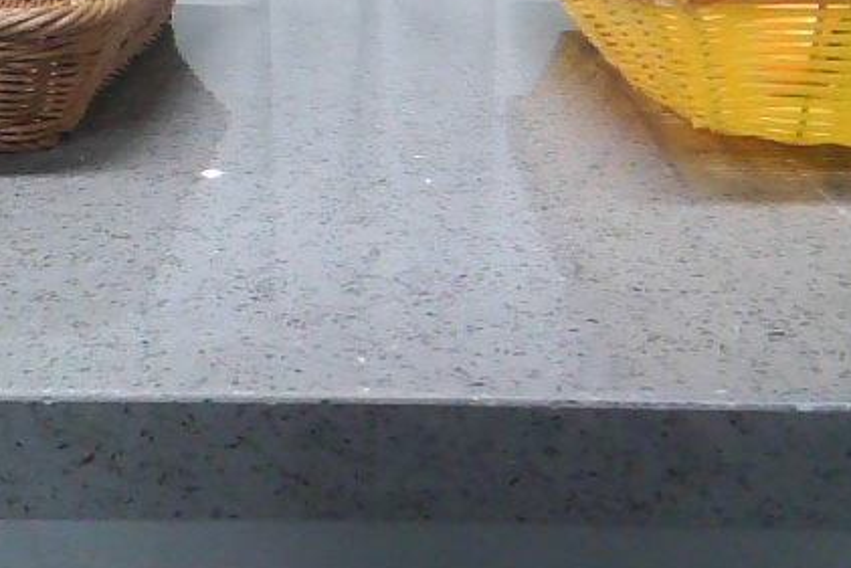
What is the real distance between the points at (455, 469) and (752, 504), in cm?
7.8
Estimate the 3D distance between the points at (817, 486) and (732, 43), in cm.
15.6
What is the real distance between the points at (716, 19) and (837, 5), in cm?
3.7
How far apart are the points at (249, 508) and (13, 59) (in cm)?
20.5
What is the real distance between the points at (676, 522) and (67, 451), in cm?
16.0
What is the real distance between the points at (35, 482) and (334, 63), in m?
0.641
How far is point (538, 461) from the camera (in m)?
0.255
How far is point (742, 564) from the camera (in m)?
0.293
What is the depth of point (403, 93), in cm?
86.7
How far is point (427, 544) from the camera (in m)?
0.291
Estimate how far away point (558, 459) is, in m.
0.255
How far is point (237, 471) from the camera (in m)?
0.259
